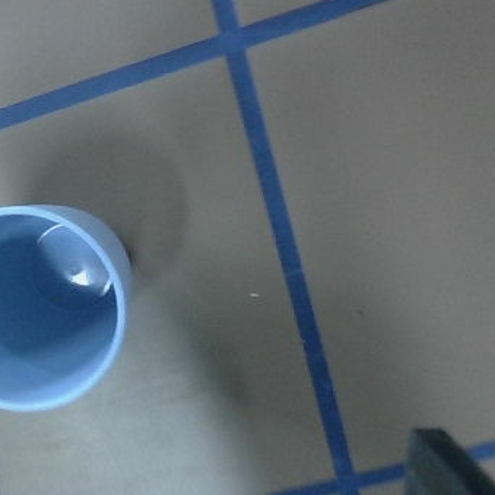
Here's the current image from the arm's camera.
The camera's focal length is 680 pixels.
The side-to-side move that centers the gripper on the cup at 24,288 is 8.0 centimeters left.
